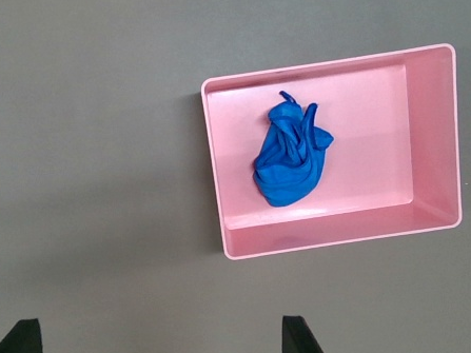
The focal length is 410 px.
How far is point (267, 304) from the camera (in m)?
0.659
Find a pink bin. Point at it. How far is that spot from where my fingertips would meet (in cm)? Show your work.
Where the fingertips would meet: at (162, 325), depth: about 16.4 cm
Pink bin: at (387, 105), depth: about 60.5 cm
Ahead = object depth - fingertip depth = 60.5 - 16.4 = 44.1 cm
Right of the fingertips: about 30.6 cm
Down from the fingertips: about -16.5 cm
Total distance = sqrt(ahead^2 + right^2 + down^2) = sqrt(44.1^2 + 30.6^2 + (-16.5)^2) = 56.2 cm
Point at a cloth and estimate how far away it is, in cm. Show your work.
Position in the image: (290, 161)
Edge pixels: (263, 143), (323, 163)
Size in pixels = sqrt((323 - 263)^2 + (163 - 143)^2) = 63 px
Actual size: about 9.3 cm
Depth = focal length * actual size / size in pixels = 410 * 9.3 / 63 = 60.5 cm
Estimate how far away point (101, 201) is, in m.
0.630
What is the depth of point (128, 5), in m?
0.582
